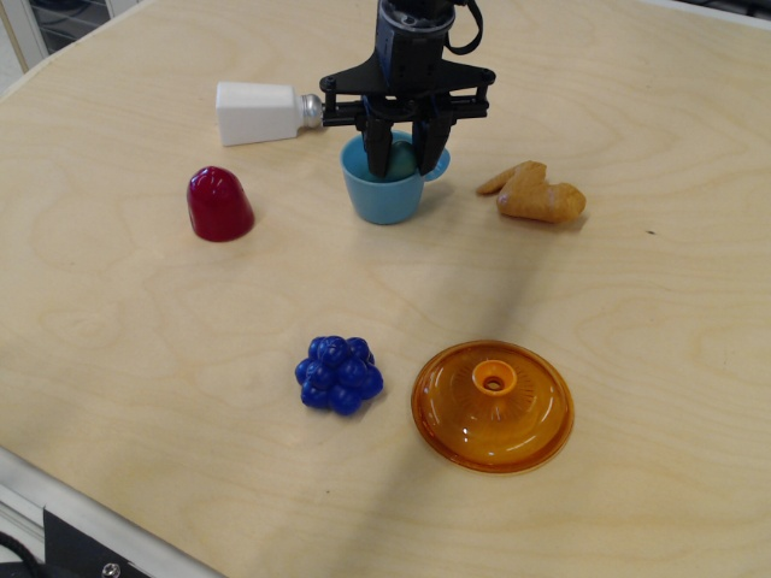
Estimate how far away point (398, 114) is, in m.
0.43
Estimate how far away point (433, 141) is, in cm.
44.4
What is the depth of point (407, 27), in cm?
37.5
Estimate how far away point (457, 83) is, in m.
0.42
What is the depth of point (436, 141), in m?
0.45
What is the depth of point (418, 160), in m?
0.47
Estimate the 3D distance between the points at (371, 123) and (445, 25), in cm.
7.2
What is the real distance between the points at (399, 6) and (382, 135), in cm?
7.8
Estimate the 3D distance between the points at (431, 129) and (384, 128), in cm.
2.9
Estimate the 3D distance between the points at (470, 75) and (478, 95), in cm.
1.5
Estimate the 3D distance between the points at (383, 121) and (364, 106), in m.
0.02
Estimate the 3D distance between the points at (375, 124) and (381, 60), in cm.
3.7
